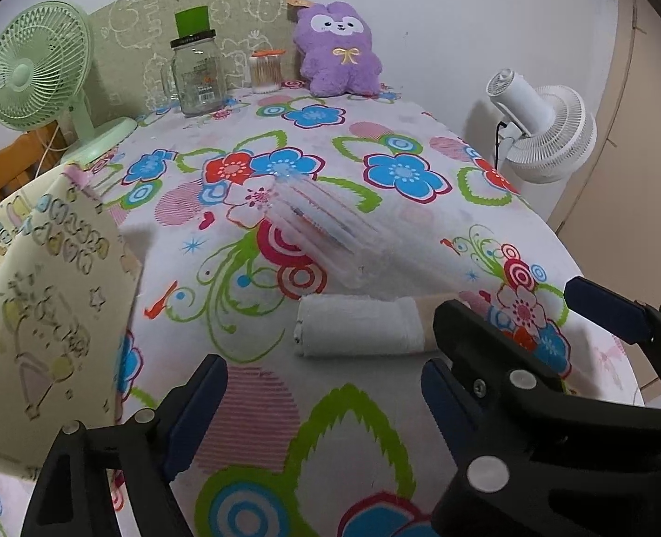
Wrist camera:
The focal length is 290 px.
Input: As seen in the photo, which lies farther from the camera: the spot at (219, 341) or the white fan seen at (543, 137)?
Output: It's the white fan seen at (543, 137).
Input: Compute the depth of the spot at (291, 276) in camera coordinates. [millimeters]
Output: 174 mm from the camera.
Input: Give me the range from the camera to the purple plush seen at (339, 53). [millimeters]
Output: Estimated at 364 mm.
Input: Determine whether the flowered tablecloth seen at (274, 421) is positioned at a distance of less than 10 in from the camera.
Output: yes
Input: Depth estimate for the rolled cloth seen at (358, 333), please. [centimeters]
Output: About 13.5 cm.
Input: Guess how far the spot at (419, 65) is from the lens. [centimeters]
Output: 51.3 cm.
